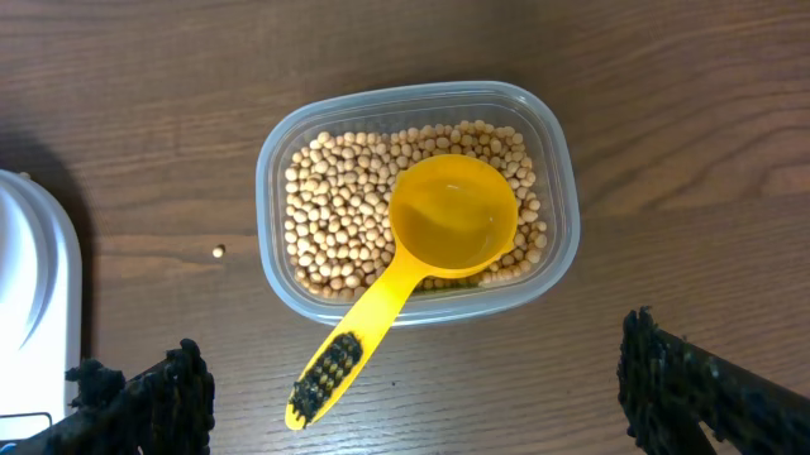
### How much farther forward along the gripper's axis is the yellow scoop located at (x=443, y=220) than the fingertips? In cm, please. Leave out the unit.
12.7

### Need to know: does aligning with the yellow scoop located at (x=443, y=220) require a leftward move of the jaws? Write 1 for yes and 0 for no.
0

